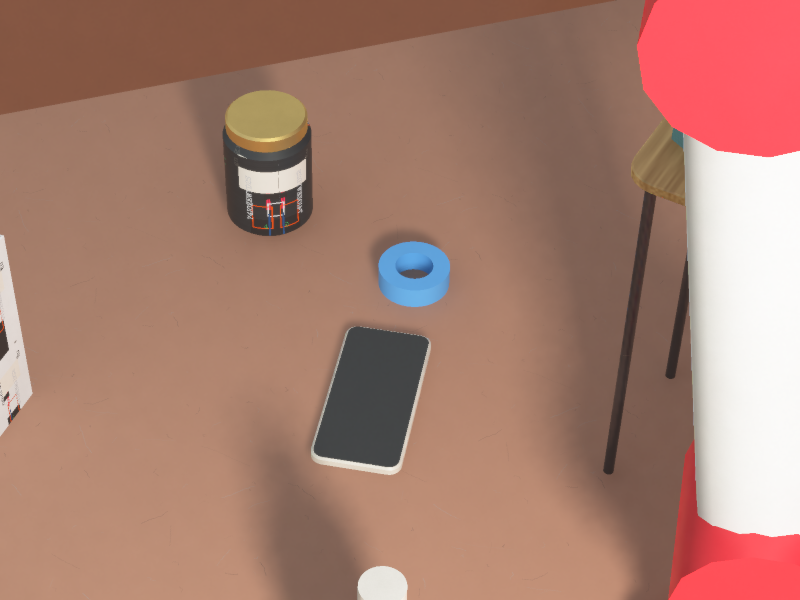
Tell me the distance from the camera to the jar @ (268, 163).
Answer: around 4.9 ft
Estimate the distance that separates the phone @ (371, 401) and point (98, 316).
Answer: around 0.8 ft
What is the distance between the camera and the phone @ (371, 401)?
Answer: around 4.6 ft
